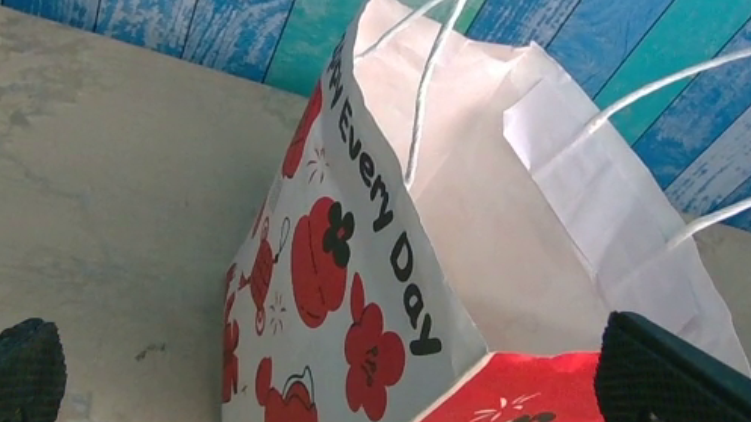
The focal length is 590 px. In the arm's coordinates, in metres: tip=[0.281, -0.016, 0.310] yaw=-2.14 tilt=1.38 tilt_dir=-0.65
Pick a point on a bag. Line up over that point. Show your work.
Bag: pixel (445, 233)
Going straight down, the gripper lands: below the image
Error right in the image ≈ 0.147 m
Error up in the image ≈ 0.213 m
Image right, in the arm's axes = (cos(yaw), sin(yaw)) = (cos(-2.14), sin(-2.14)) = (-0.539, -0.842)
Image up, in the arm's axes = (-sin(yaw), cos(yaw)) = (0.842, -0.539)
Move = error right × image right + error up × image up = 0.147 × (-0.539, -0.842) + 0.213 × (0.842, -0.539) = (0.100, -0.239) m
New position = tip + move = (0.281, -0.016) + (0.100, -0.239) = (0.381, -0.255) m
Distance to move = √(0.100² + (-0.239)²) = 0.259 m
Lined up already (within 0.02 m)? 0.259 ≥ 0.02, so no
